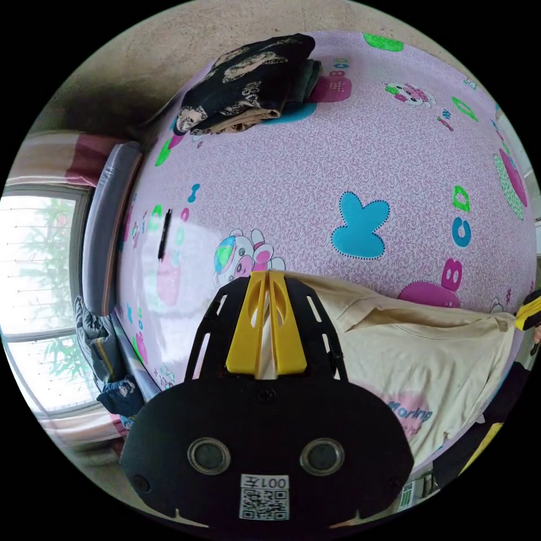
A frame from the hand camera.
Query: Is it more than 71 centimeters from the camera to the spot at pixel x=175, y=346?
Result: No.
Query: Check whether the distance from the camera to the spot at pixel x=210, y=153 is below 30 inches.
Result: Yes.
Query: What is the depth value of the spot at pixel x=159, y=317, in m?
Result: 0.400 meters, roughly.
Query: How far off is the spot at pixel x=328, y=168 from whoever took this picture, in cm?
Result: It's 19.4 centimeters away.
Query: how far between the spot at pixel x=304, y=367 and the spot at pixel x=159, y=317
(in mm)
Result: That's roughly 498 millimeters.
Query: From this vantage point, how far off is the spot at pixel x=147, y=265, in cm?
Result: That's 43.2 centimeters.
